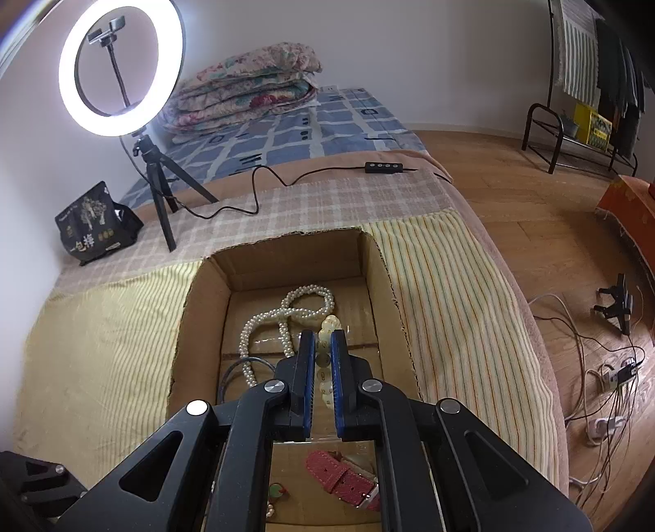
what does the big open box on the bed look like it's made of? brown cardboard
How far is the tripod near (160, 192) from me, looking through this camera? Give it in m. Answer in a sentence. The camera is 0.339m from the tripod near (160, 192).
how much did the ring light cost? i can't tell what it cost from a photo.
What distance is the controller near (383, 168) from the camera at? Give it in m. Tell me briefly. About 0.409m from the camera.
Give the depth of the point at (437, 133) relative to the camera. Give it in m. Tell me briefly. Around 1.307m.
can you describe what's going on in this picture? a black gripper is reaching over an open box on a bed, with strings of beads and a red strap inside. a lit ring light on a stand and a folded floral blanket are further back on the bed. to the right there's a wooden floor with tangled cables and a rack with clothes hanging on it.
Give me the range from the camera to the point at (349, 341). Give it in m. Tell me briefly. About 0.219m.
